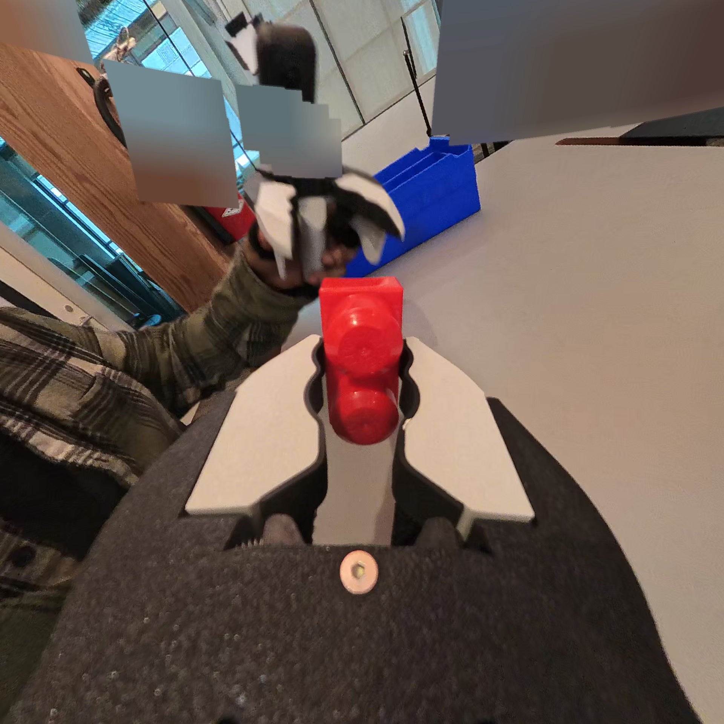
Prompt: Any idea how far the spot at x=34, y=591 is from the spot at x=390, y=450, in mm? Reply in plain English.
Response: In the real scene, the spot at x=34, y=591 and the spot at x=390, y=450 are separated by 257 mm, point to point.

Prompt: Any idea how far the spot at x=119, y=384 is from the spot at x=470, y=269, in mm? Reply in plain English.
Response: In the real scene, the spot at x=119, y=384 and the spot at x=470, y=269 are separated by 455 mm, point to point.

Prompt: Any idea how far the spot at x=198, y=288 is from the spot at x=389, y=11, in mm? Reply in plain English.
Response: In the real scene, the spot at x=198, y=288 and the spot at x=389, y=11 are separated by 5005 mm, point to point.

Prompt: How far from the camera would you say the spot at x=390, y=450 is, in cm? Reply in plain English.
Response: The depth of the spot at x=390, y=450 is 26.4 cm.

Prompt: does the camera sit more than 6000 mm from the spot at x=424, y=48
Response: No

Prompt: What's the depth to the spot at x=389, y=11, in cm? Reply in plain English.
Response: The distance from the camera to the spot at x=389, y=11 is 365.1 cm.

